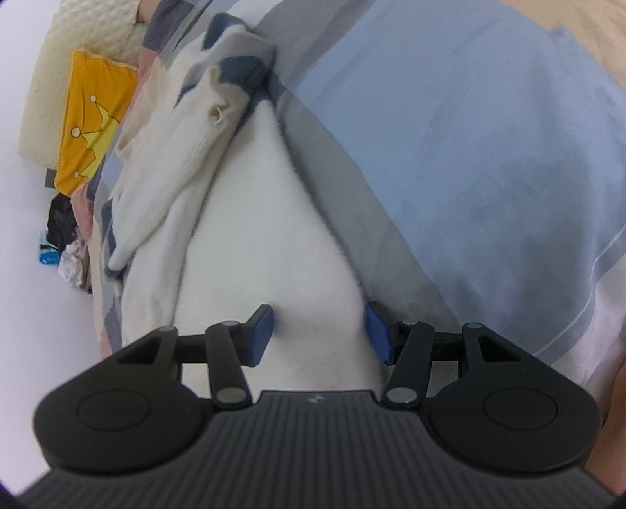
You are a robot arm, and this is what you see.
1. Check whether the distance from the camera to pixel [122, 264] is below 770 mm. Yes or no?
yes
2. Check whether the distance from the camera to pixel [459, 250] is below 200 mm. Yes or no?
yes
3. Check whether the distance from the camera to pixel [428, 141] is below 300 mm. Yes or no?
yes
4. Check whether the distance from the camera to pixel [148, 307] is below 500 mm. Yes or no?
yes
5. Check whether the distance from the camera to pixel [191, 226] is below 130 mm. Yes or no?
no
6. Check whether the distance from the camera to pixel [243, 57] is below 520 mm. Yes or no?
yes
